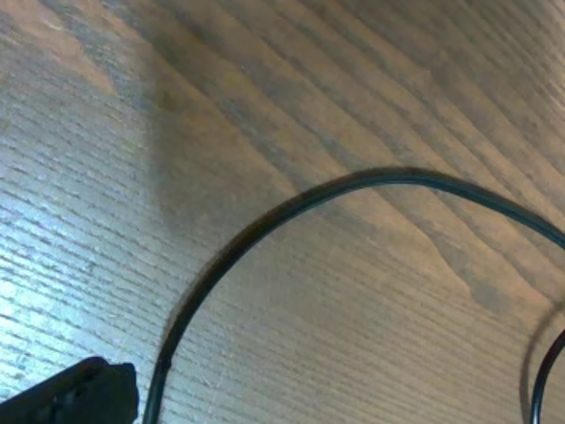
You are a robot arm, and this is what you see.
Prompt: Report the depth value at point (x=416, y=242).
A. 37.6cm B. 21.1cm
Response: B

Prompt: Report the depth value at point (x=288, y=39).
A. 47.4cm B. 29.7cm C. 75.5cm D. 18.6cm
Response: D

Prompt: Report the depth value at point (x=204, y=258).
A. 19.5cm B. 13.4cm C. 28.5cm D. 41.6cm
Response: A

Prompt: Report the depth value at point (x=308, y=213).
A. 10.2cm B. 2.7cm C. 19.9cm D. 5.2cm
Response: C

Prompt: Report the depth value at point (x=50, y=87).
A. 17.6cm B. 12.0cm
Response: A

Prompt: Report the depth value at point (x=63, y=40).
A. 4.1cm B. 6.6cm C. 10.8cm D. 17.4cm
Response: D

